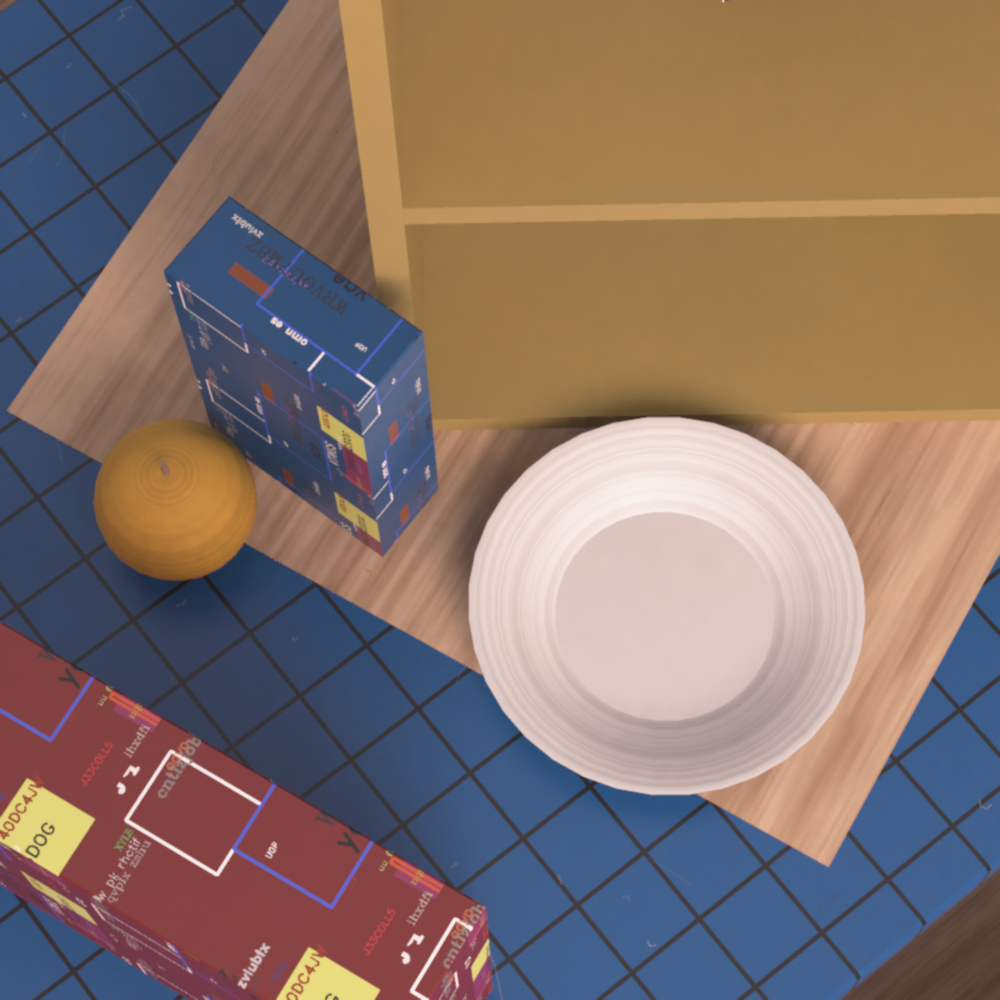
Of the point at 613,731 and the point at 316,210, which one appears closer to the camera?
the point at 613,731

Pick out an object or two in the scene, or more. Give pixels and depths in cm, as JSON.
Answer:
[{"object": "box", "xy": [307, 374], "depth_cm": 93.2}]

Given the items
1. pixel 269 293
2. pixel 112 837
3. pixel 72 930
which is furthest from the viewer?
pixel 72 930

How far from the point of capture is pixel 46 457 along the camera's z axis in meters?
1.093

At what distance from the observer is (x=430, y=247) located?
110.9 cm

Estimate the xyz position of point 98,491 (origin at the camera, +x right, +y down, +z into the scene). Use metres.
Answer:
(-0.155, -0.003, 1.040)

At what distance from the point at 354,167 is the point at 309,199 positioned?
2.4 centimetres

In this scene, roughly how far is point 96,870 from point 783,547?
32.4 centimetres

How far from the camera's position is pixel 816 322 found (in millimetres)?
1095

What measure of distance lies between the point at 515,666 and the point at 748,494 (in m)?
0.117

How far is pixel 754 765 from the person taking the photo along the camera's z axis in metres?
1.023

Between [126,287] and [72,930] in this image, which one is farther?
[126,287]

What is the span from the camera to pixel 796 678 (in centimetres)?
104.4

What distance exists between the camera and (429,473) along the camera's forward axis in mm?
1058

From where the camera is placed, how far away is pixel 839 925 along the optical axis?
102.4cm

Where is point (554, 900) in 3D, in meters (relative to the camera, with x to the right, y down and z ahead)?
(0.021, 0.153, 1.028)

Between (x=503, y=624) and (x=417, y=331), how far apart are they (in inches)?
6.26

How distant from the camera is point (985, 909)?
1.835 meters
